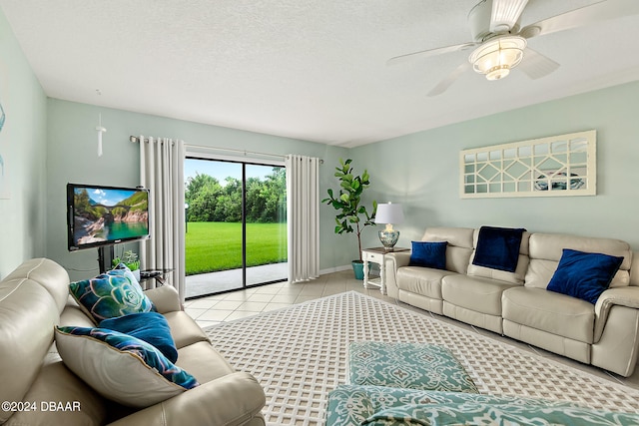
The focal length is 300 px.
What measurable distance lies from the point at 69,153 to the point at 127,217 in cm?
102

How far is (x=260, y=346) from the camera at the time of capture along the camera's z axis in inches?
106

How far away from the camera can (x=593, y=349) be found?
2293mm

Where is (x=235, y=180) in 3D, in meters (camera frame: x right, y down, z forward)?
(-1.33, -0.52, 4.66)

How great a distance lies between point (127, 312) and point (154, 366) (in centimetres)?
94

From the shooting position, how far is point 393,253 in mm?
4047

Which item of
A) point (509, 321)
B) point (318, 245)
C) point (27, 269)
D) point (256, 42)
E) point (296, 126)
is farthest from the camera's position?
point (318, 245)

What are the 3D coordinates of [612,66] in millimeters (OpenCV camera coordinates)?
(2556, -1280, 2590)

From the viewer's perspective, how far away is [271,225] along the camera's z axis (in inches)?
201

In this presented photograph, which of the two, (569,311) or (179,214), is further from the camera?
(179,214)

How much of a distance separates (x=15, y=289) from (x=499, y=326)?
3487mm

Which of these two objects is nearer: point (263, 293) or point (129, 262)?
point (129, 262)

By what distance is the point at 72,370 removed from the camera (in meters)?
1.02

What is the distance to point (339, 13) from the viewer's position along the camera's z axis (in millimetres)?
1851

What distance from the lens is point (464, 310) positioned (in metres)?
3.16

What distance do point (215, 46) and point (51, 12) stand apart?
0.96m

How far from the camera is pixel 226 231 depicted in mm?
4625

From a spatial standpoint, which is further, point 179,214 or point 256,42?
point 179,214

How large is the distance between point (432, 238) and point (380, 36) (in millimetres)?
2857

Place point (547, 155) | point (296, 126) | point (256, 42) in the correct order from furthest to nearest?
1. point (296, 126)
2. point (547, 155)
3. point (256, 42)

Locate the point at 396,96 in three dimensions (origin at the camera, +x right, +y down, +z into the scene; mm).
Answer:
(848, -1280, 3254)

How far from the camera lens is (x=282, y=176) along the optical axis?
5195mm

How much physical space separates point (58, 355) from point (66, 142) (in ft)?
10.3
